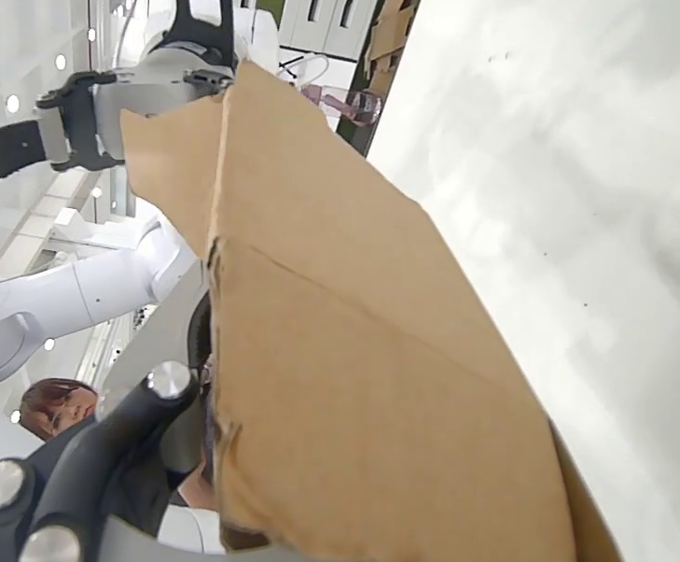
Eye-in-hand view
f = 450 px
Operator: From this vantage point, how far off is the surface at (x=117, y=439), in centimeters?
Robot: I'd say 6.7 cm.
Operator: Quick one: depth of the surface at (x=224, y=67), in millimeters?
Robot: Close to 229 mm.
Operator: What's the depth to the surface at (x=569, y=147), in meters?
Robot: Depth: 0.283 m.
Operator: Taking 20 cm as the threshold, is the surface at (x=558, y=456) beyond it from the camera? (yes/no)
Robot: No
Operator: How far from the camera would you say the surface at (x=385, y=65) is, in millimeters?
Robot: I'd say 948 mm.
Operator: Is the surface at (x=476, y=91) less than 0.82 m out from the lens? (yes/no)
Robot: Yes
